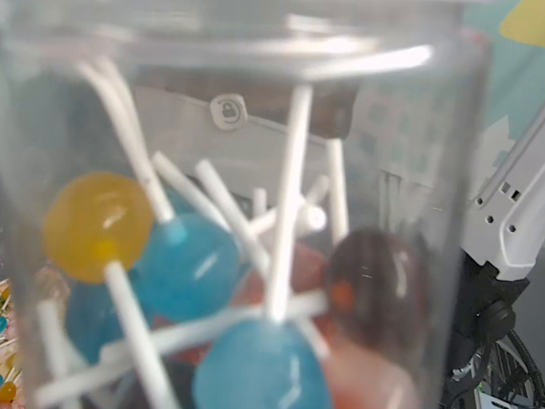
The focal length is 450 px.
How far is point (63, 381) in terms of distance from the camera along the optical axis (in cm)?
5.8

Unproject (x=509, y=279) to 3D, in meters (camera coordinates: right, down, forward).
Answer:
(0.199, 0.056, 0.423)

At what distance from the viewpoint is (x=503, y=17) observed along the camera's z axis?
64.1 cm

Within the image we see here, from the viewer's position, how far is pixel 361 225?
0.188 ft

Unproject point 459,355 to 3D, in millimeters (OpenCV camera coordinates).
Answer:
(184, 137, 504)

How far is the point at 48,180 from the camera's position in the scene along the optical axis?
52mm

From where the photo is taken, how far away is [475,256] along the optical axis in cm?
42.1

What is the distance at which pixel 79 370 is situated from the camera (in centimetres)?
5.8

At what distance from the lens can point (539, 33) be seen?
0.647 meters

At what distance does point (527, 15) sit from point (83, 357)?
0.739 m

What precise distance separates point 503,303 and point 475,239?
0.204 feet

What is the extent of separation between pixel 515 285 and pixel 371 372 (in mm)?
424

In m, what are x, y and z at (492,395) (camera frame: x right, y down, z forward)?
(0.227, 0.182, 0.537)

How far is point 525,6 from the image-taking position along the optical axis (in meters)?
0.630

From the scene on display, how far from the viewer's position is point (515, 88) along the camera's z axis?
2.286ft
